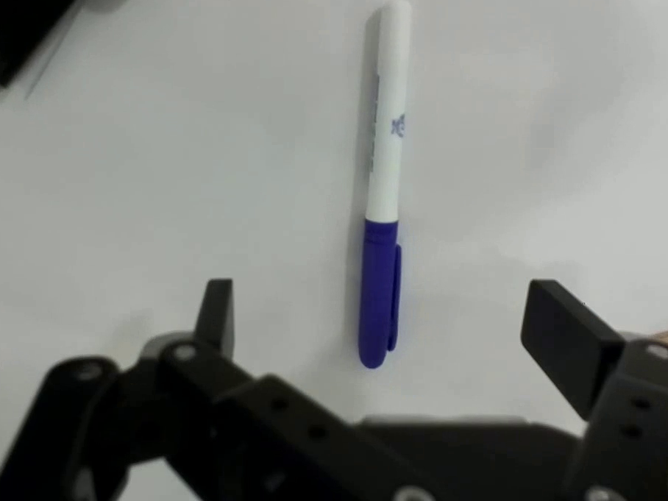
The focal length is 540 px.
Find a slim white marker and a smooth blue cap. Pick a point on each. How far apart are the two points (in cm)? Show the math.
Slim white marker: pixel (389, 132), depth ≈ 19.6 cm
Smooth blue cap: pixel (376, 324), depth ≈ 21.9 cm
Offset in the image plane ≈ 7.3 cm
Depth offset = 21.9 - 19.6 = 2.3 cm
Distance = sqrt(offset in the image plane^2 + depth offset^2) = sqrt(7.3^2 + 2.3^2) = 7.7 cm
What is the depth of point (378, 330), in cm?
22.0
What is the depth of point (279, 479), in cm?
8.3
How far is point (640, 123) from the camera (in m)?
0.202
